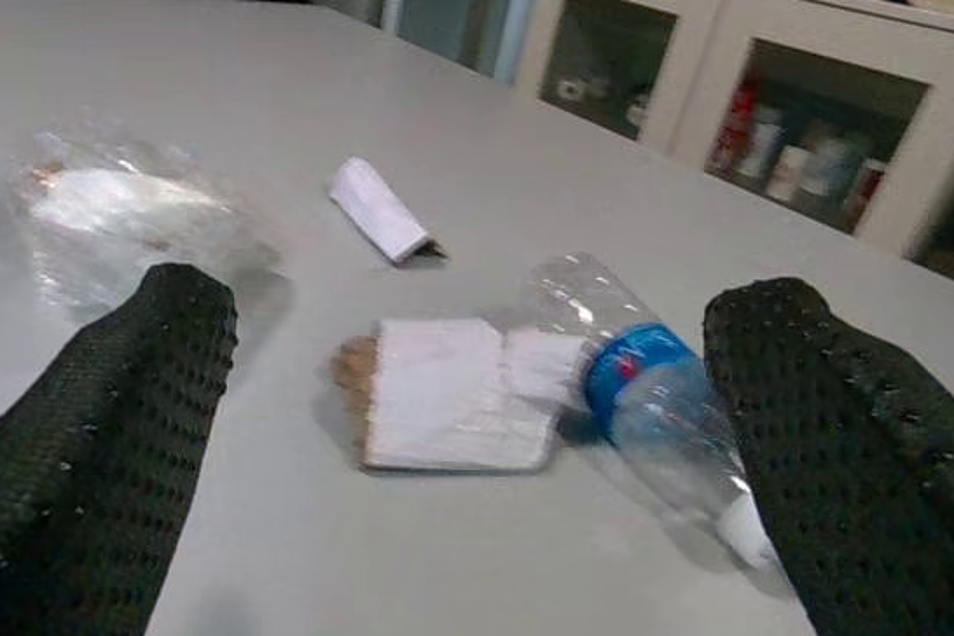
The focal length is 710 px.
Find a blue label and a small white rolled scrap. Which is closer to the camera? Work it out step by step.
Blue label: at (647, 381), depth ≈ 26.1 cm
Small white rolled scrap: at (374, 208), depth ≈ 42.5 cm
Compare the depths: 26.1 < 42.5
Answer: blue label
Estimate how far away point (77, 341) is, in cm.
7.4
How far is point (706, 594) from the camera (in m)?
0.231
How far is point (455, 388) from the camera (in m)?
0.271
